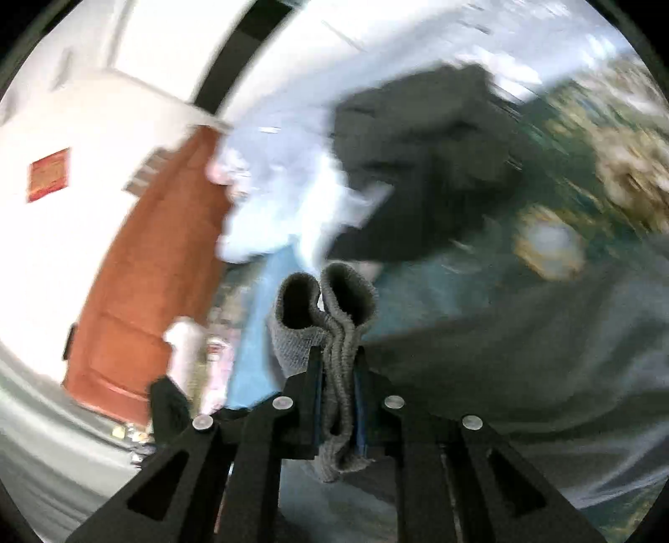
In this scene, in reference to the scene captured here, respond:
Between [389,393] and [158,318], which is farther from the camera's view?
[158,318]

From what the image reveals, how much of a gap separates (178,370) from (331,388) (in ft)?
2.22

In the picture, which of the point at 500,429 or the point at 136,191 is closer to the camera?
the point at 500,429

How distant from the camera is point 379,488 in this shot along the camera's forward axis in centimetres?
20.4

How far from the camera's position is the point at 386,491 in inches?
7.74

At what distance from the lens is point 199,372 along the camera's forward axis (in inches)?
24.09

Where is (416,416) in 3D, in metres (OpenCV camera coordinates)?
(0.026, 0.040, 0.070)

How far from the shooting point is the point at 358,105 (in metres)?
0.34

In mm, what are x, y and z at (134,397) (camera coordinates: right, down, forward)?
(-851, 472, 775)

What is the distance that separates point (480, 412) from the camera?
16.9cm

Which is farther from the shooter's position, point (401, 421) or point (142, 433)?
point (142, 433)

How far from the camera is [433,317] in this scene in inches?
10.02

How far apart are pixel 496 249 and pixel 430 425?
0.22 metres

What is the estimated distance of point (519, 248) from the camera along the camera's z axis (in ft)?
0.65

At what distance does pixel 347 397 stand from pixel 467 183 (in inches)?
9.05

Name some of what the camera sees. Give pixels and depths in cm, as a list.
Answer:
- orange-brown headboard (146, 272): 95.2 cm
- dark clothes (427, 167): 26.5 cm

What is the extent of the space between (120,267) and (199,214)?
504mm

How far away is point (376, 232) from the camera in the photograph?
1.017 feet
